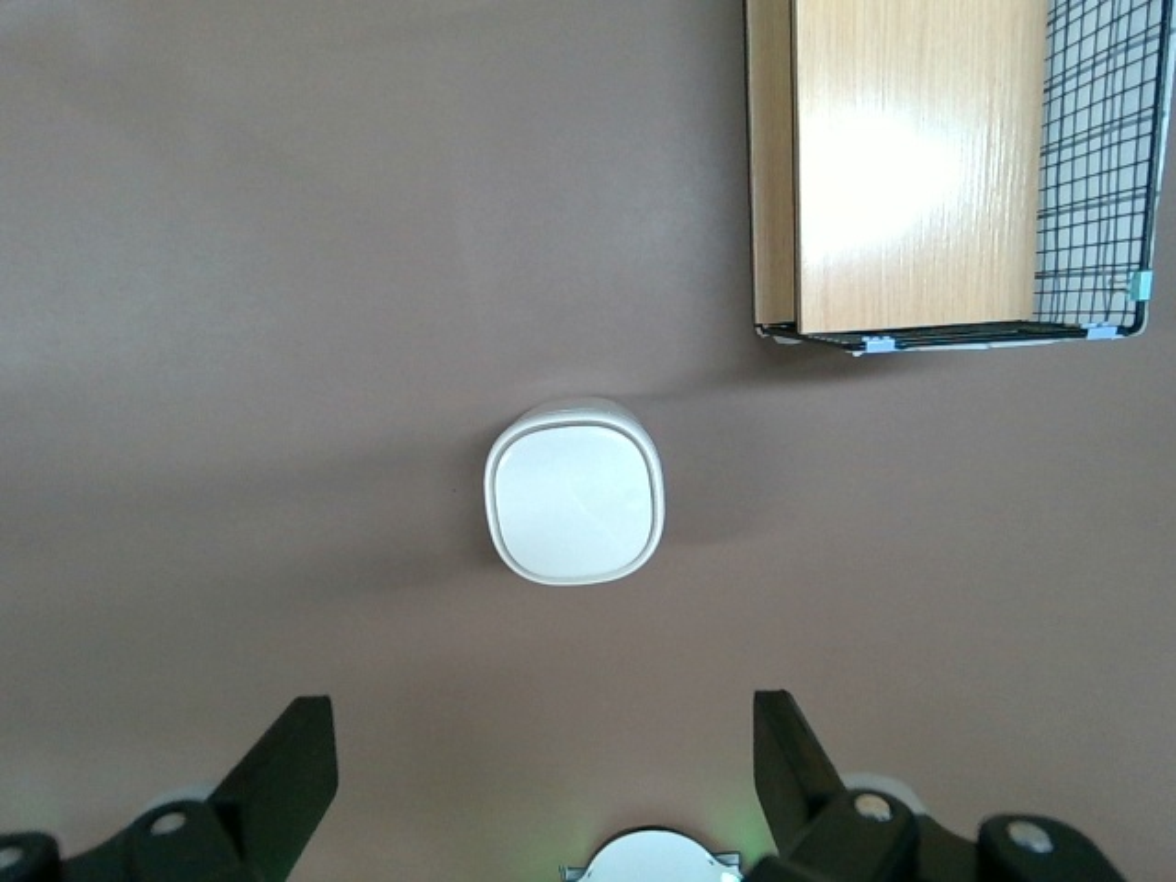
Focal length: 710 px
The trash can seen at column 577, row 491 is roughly 0.135 m across.
